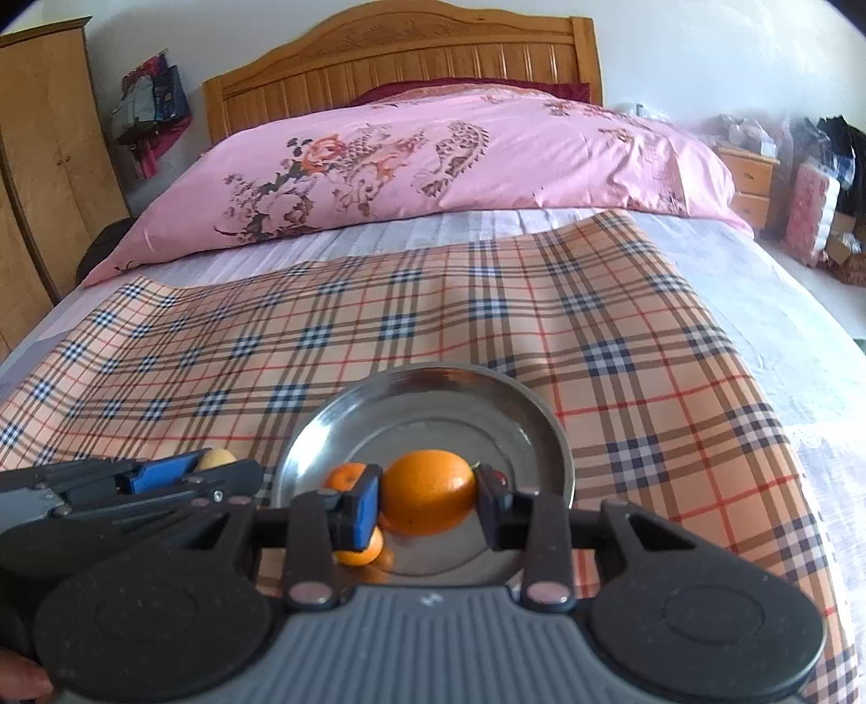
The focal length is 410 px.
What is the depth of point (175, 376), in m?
0.457
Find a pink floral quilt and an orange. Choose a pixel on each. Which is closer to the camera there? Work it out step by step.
Pink floral quilt: at (443, 148), depth ≈ 72.2 cm
Orange: at (428, 490), depth ≈ 12.1 cm
Comparison: 12.1 < 72.2
Closer: orange
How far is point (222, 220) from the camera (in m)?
0.743
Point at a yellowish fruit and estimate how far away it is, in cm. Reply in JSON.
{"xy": [223, 455], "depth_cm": 19.0}
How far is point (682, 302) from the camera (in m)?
0.337
